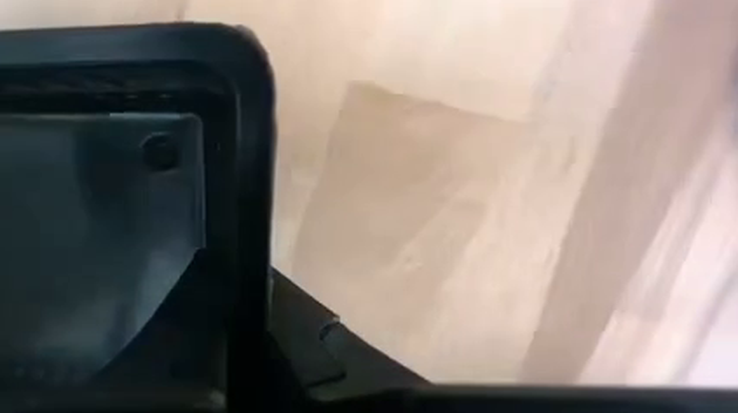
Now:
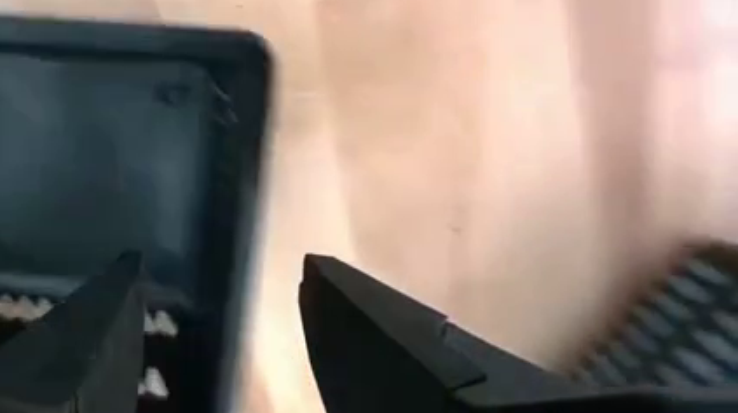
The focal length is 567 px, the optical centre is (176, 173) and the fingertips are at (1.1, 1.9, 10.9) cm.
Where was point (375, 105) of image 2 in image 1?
[358, 216]
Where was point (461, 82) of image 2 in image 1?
[448, 233]
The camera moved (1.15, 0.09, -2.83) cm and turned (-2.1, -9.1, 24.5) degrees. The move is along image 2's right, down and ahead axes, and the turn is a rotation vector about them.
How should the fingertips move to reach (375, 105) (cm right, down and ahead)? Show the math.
In image 1: (358, 216)
Lens distortion: small
With the camera's turn undone = (358, 216) rotated by (2.1, 9.1, -24.5) degrees = (458, 93)
Shift in x = 458 - 375 = 83 px
Pixels from centre = 458 - 176 = 282 px
Depth = (focal length × move right - pixels from centre × move ahead) / shift = (567 × 1.15 - 282 × (-2.83)) / 83 = (652.05 - (-798.06)) / 83 = 1450.11 / 83 = 17.5 cm
Right of the camera = (x - centre x) × depth / focal length = (375 - 176) × 17.5 / 567 = 6.1 cm
Down from the camera = (y - centre y) × depth / focal length = (105 - 173) × 17.5 / 567 = -2.1 cm
From the fingertips = (right, down, depth) - fingertips = (6.1, -2.1, 17.5) - (1.1, 1.9, 10.9) = (5.0, -4.0, 6.6) cm
Would closing now pinch that exact spot? no
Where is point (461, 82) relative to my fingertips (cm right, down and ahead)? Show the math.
In image 1: (448, 233)
Lens distortion: small
With the camera's turn undone = (448, 233) rotated by (2.1, 9.1, -24.5) degrees = (563, 68)
Shift in x = 563 - 461 = 102 px
Pixels from centre = 563 - 176 = 387 px
Depth = (focal length × move right - pixels from centre × move ahead) / shift = (567 × 1.15 - 387 × (-2.83)) / 102 = (652.05 - (-1095.21)) / 102 = 1747.26 / 102 = 17.1 cm
Right of the camera = (x - centre x) × depth / focal length = (461 - 176) × 17.1 / 567 = 8.6 cm
Down from the camera = (y - centre y) × depth / focal length = (82 - 173) × 17.1 / 567 = -2.7 cm
From the fingertips = (right, down, depth) - fingertips = (8.6, -2.7, 17.1) - (1.1, 1.9, 10.9) = (7.5, -4.6, 6.2) cm
Would closing now pinch that exact spot? no
